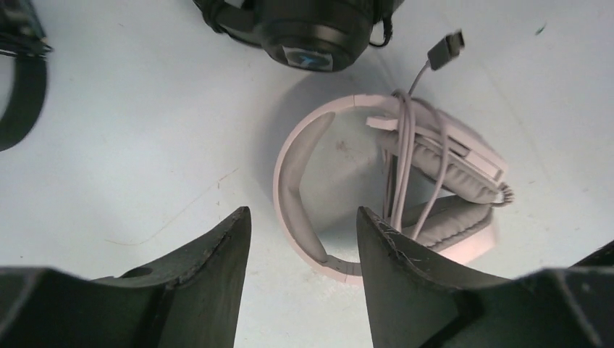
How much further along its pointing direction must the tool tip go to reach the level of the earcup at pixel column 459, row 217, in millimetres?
52 millimetres.
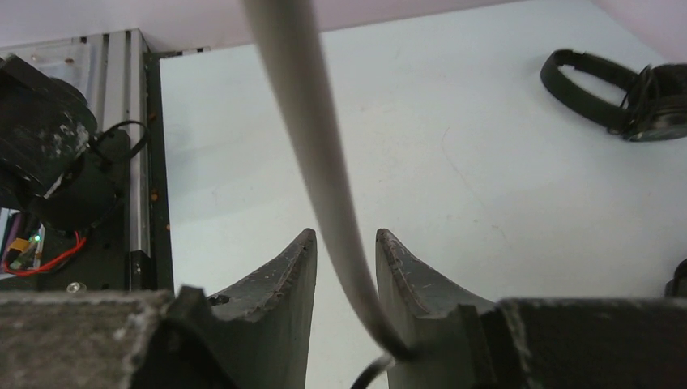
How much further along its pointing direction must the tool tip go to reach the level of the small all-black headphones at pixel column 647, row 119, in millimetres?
210 millimetres.
